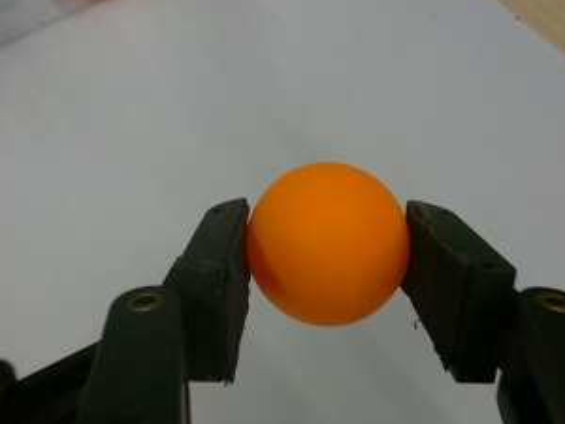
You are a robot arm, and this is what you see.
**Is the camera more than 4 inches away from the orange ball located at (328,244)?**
No.

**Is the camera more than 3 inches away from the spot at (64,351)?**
Yes.

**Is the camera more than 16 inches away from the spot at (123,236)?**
No.

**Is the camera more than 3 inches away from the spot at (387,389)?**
Yes.

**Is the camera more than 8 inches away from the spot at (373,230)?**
No.

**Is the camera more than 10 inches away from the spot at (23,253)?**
No.

